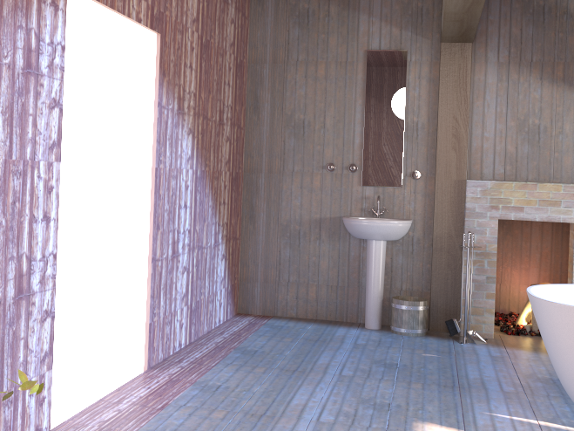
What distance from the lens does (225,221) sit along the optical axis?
6.56 meters

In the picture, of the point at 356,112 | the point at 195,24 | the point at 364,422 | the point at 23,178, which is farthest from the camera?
the point at 356,112

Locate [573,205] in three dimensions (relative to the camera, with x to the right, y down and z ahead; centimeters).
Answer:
(231, -9, 638)

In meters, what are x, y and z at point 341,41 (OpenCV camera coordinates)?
(0.48, -1.55, 6.87)

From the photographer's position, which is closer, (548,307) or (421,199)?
(548,307)

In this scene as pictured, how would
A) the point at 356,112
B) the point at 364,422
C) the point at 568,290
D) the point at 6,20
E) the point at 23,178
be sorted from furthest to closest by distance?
the point at 356,112 > the point at 568,290 > the point at 364,422 > the point at 23,178 > the point at 6,20

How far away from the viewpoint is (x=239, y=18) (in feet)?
21.9

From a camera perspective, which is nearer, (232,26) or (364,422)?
(364,422)

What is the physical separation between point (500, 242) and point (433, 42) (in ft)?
7.39

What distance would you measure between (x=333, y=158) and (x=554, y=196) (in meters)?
1.86

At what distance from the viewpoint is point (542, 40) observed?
6.56 m

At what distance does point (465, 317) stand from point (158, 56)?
3.29 m

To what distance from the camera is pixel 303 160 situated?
697cm

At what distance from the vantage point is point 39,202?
3499mm

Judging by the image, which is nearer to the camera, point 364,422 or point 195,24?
point 364,422

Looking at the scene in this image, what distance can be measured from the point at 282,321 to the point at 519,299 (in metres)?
2.54

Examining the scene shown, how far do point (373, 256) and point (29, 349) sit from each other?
3.69 meters

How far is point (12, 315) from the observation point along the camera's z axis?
3.33 metres

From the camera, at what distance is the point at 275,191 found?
7031 millimetres

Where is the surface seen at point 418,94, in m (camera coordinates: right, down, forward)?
(1.14, -1.05, 6.76)

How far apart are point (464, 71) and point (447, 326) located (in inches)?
85.6

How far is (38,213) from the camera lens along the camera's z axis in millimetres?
3497

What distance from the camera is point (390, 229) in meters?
6.44
